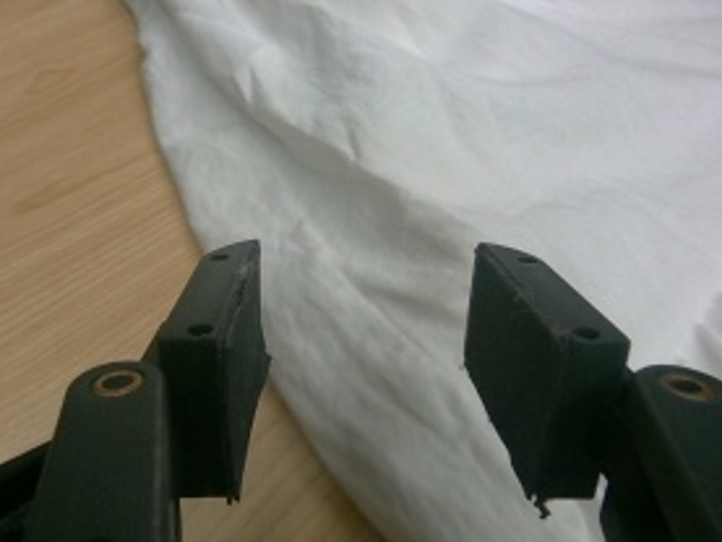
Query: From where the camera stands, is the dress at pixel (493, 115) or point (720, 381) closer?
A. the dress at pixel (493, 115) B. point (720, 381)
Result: B
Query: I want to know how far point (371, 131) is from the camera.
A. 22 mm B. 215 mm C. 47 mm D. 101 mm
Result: B
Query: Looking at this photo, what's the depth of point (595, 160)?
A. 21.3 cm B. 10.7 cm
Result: A
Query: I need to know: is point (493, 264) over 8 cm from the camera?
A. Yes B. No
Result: A
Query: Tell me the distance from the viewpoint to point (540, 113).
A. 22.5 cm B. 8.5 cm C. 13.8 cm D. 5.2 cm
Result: A
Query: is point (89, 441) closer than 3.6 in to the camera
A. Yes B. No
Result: A
